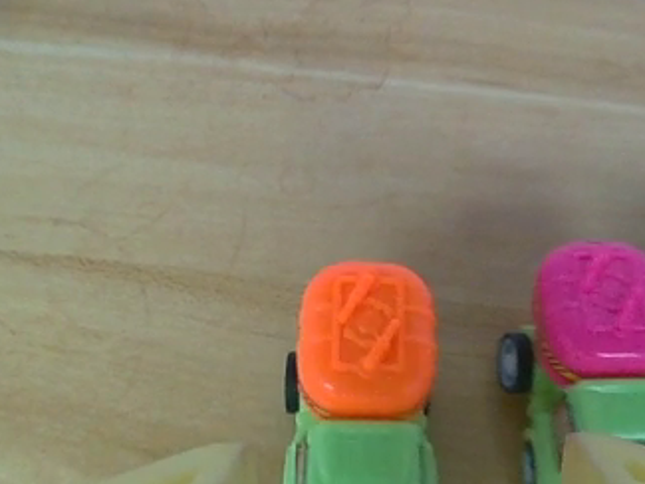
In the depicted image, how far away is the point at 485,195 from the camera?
0.658ft

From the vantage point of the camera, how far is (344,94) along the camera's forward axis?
0.22m

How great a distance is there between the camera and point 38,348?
0.600 feet

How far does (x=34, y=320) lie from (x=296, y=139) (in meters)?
0.08

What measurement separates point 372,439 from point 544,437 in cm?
3.8

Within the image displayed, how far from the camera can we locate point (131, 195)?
205mm

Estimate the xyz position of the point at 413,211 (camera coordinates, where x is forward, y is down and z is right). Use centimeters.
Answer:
(19.9, -0.8, 2.4)

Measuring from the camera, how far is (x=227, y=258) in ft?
0.64

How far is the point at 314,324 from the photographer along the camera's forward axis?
0.14 meters

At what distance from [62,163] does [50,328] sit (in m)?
0.05

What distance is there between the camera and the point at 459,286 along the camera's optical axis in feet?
0.61

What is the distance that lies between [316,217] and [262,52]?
0.06 metres

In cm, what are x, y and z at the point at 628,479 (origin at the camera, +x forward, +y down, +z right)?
(7.7, 2.4, 3.0)

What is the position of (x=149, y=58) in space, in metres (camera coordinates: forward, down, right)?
(0.231, -0.055, -0.051)

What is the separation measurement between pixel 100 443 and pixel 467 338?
83 mm

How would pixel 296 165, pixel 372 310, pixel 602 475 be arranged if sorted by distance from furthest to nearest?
1. pixel 296 165
2. pixel 372 310
3. pixel 602 475

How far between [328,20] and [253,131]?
0.163 feet

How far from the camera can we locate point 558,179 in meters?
0.20

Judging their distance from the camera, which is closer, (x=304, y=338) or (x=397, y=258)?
(x=304, y=338)

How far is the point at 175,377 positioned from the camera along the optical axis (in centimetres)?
17.8

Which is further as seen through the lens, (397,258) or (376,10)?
(376,10)

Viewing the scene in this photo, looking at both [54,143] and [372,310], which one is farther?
[54,143]

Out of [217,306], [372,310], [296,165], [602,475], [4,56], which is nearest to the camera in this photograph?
[602,475]
